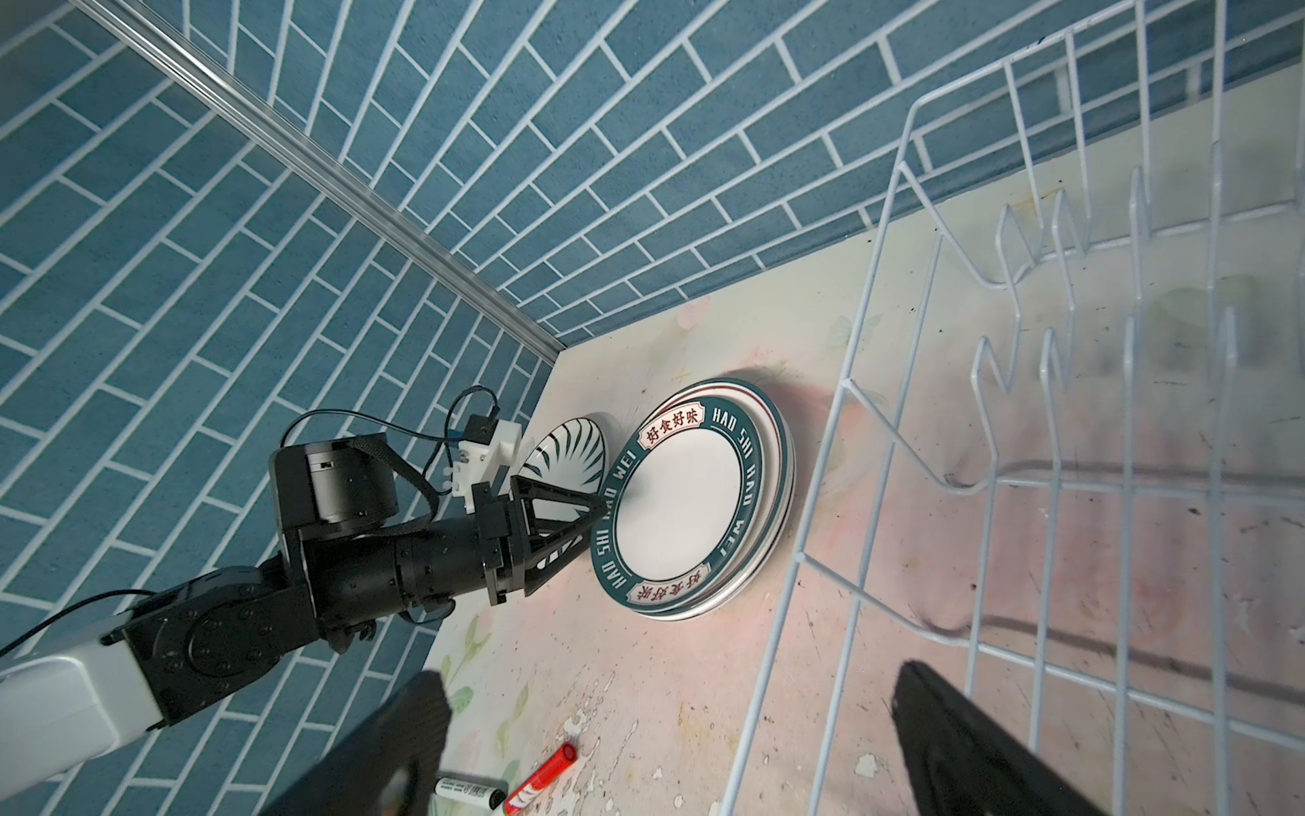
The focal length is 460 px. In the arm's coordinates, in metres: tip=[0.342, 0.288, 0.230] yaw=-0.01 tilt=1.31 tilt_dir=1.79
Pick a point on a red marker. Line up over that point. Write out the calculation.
Red marker: pixel (564, 757)
Going straight down, the gripper lands at: (960, 798)
Error right in the image ≈ -0.276 m
Error up in the image ≈ 0.044 m
Image right, in the arm's axes = (cos(yaw), sin(yaw)) = (cos(-0.01), sin(-0.01)) = (1.000, -0.010)
Image up, in the arm's axes = (-sin(yaw), cos(yaw)) = (0.010, 1.000)
Move = error right × image right + error up × image up = -0.276 × (1.000, -0.010) + 0.044 × (0.010, 1.000) = (-0.276, 0.047) m
Goal = tip + move = (0.342, 0.288) + (-0.276, 0.047) = (0.066, 0.335) m
Distance to move = √((-0.276)² + 0.047²) = 0.280 m
Lined up to begin with (within 0.02 m)? 0.280 ≥ 0.02, so no
